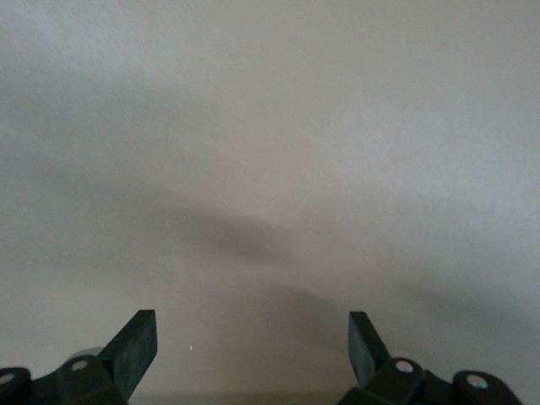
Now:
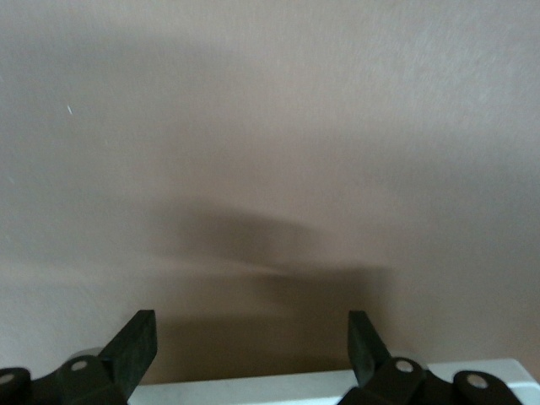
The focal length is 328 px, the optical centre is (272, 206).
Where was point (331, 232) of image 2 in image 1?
out of view
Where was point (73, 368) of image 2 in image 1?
on the gripper
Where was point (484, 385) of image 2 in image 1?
on the gripper
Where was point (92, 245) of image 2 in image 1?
out of view
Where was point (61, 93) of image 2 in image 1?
[188, 336]
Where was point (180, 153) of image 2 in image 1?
[259, 376]
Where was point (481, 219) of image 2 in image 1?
out of view
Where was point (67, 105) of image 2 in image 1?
[190, 343]
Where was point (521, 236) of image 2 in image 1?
out of view
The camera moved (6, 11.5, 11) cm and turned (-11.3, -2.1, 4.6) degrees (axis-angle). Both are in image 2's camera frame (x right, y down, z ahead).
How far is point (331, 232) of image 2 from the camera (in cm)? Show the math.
Same point in image 1: out of view, so can't triangulate
Depth: about 20.2 cm
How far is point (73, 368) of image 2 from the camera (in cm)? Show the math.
Same point in image 1: it moves with the camera, so can't triangulate
Depth: about 10.4 cm
